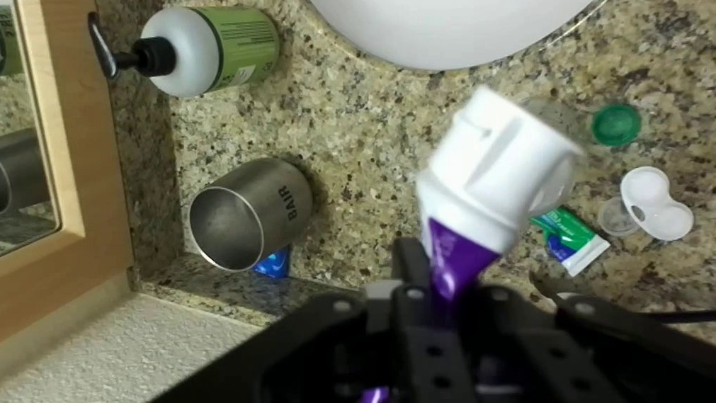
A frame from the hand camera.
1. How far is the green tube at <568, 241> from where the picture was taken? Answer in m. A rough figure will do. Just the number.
0.43
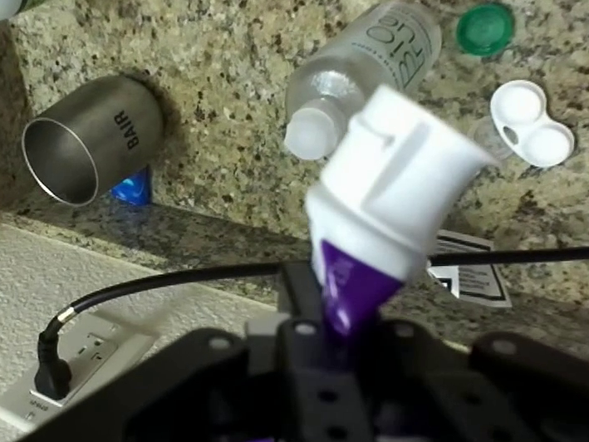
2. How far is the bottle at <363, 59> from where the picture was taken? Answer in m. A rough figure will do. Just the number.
0.33
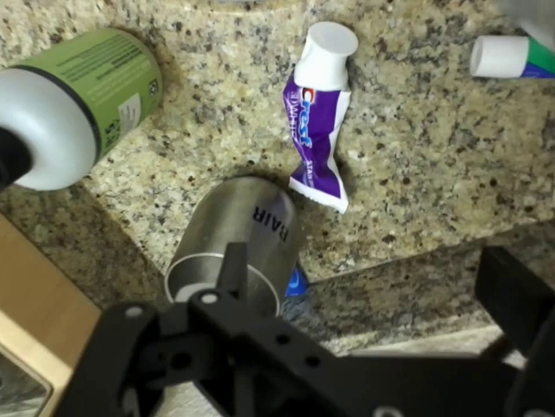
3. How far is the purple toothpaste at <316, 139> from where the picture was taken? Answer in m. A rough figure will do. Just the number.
0.30
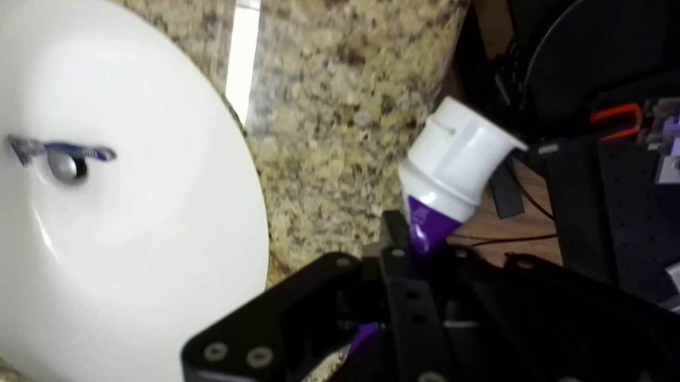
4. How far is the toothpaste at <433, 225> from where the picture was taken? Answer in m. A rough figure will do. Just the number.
0.12
